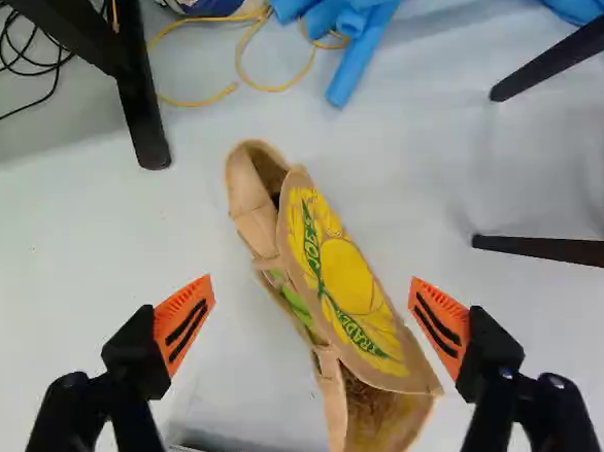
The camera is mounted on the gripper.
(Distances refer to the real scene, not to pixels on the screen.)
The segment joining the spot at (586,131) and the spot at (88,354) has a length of 1.432 metres.
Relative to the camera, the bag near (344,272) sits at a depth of 0.494 metres.
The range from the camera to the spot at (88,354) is 0.620 metres.
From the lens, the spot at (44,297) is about 0.619 metres away.
